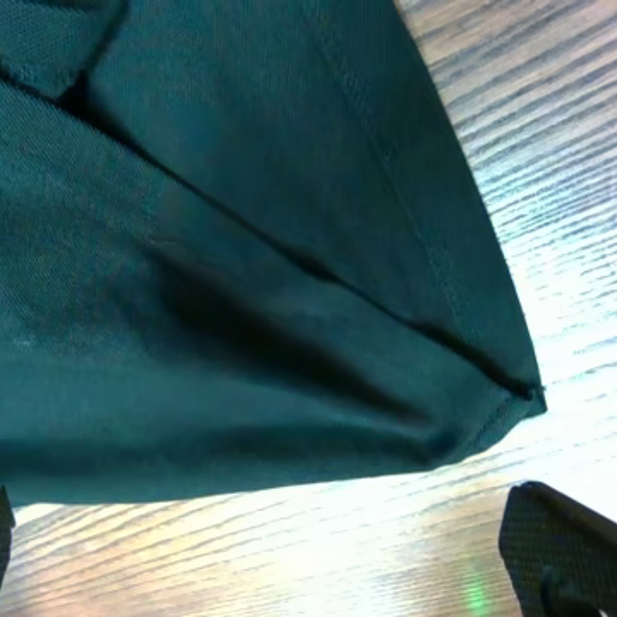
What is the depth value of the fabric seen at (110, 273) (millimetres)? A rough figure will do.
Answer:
It's about 182 mm away.
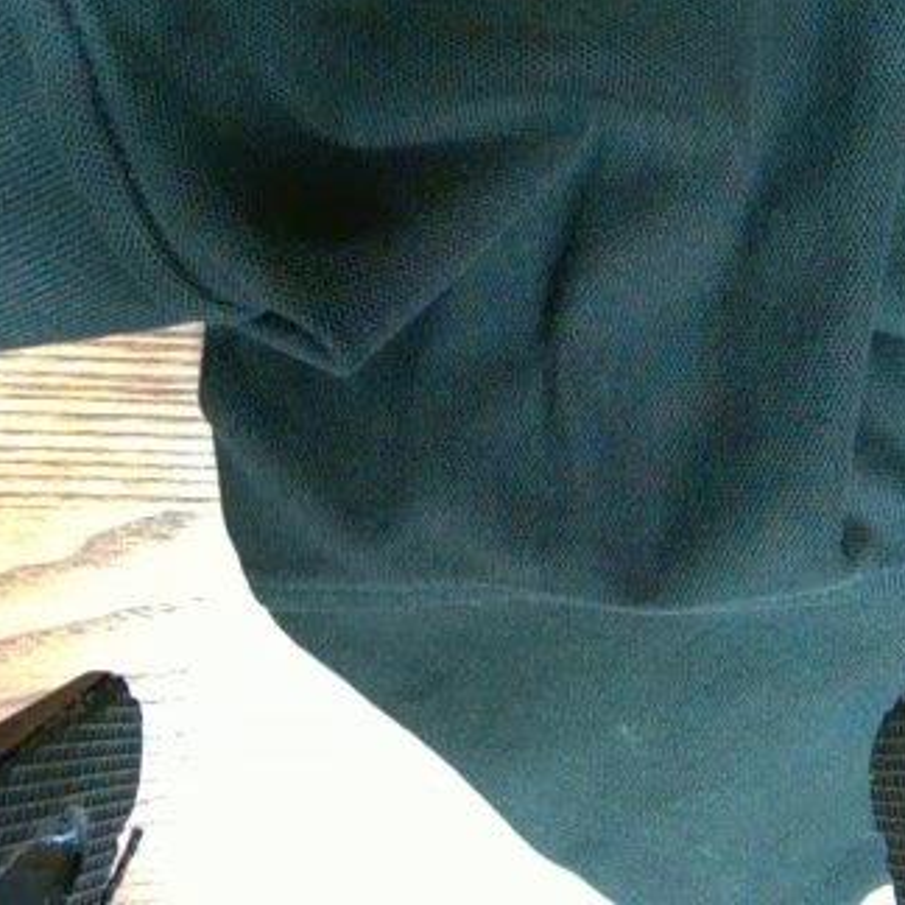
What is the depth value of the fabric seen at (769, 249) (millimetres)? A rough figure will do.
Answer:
It's about 146 mm away.
